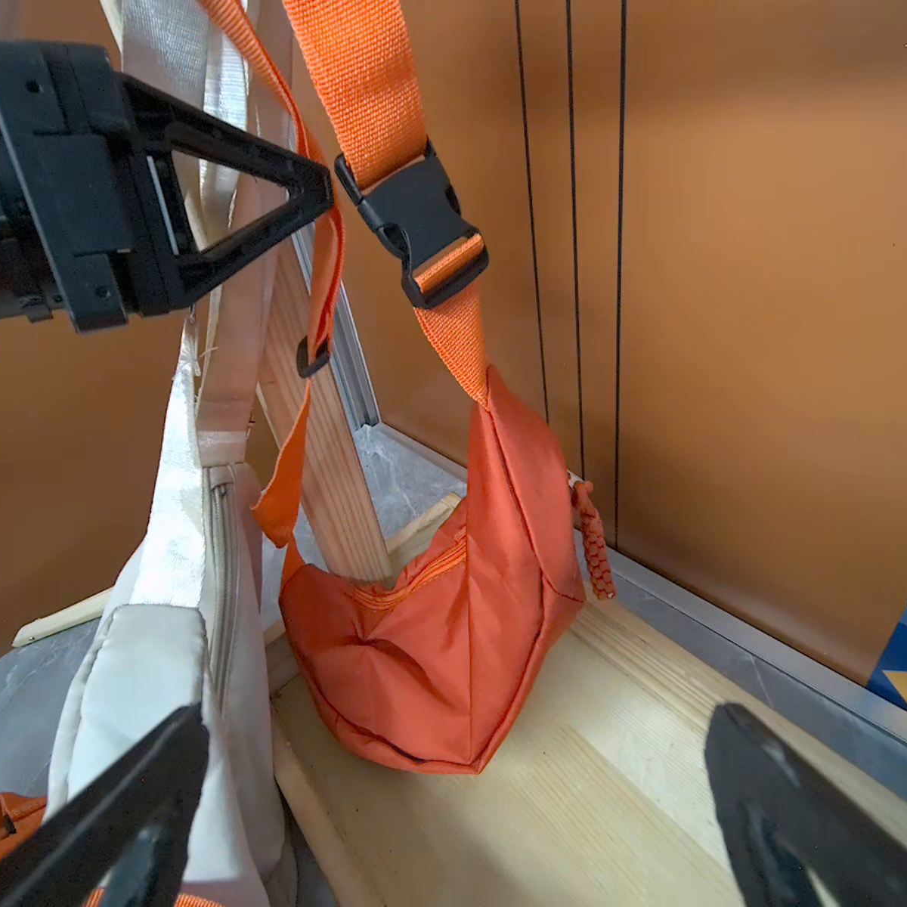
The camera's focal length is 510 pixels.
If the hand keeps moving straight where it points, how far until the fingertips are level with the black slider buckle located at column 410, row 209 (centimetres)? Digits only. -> 16.0
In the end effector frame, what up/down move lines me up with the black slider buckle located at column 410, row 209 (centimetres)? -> 7.5 up
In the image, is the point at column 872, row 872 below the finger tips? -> yes
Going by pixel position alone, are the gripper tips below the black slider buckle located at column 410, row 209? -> yes
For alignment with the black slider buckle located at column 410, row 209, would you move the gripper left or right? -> left
